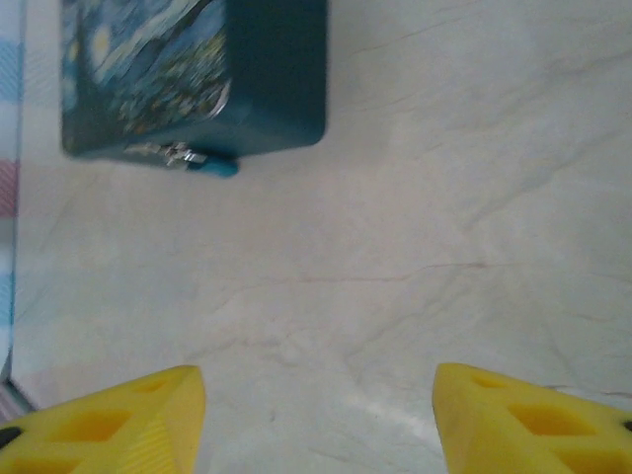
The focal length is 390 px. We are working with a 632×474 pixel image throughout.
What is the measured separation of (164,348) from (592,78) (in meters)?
0.324

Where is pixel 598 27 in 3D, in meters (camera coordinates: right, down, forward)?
(0.107, -0.078, 0.143)

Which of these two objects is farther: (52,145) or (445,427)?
(52,145)

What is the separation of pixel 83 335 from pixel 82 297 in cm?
4.1

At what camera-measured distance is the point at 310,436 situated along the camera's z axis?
22.6 cm

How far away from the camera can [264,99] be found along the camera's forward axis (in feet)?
0.576

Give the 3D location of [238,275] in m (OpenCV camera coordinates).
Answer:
(-0.050, 0.025, 0.264)

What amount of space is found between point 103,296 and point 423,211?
1.114ft

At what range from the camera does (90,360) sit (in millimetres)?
407

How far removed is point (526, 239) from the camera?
15.8 cm

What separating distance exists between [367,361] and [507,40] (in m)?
0.162

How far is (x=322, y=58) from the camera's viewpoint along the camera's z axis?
21.2cm

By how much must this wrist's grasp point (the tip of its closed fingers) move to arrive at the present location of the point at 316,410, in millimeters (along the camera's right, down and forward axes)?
(1, 64, 131)

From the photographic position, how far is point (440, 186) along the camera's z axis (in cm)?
17.9

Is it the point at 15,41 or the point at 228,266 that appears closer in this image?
the point at 228,266

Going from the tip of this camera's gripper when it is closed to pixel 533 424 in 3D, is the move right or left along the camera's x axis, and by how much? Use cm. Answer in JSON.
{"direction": "right", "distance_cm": 4.0}

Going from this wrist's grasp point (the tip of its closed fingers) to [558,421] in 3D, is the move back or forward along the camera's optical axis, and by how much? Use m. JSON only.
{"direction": "back", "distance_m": 0.024}

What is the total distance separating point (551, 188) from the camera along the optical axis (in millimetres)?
152

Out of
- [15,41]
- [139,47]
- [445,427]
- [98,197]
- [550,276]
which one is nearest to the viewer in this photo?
[445,427]

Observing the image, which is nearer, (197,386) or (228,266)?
(197,386)

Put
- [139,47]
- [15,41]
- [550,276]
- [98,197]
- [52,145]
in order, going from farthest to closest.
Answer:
1. [15,41]
2. [52,145]
3. [98,197]
4. [139,47]
5. [550,276]

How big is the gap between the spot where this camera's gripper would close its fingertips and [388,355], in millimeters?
112

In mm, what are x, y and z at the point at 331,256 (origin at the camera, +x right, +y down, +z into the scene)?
(11, 10, 217)

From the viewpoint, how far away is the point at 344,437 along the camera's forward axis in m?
0.212

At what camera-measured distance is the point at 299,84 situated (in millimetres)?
196

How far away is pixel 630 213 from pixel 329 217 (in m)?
0.132

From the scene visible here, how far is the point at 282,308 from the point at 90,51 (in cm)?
19.6
